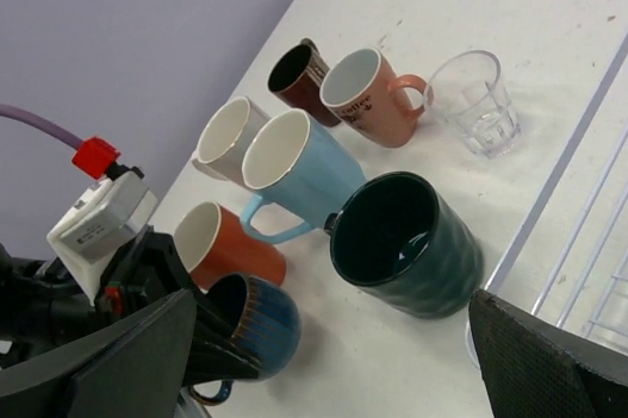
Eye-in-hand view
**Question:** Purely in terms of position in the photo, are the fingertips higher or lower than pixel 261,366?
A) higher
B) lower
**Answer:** A

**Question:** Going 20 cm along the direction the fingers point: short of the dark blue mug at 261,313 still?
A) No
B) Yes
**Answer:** A

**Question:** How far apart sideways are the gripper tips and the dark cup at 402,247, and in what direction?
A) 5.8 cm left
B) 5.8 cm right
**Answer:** B

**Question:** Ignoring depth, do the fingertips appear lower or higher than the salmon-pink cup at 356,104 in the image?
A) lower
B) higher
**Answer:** A

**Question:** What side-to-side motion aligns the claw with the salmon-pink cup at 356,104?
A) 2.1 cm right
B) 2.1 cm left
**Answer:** A

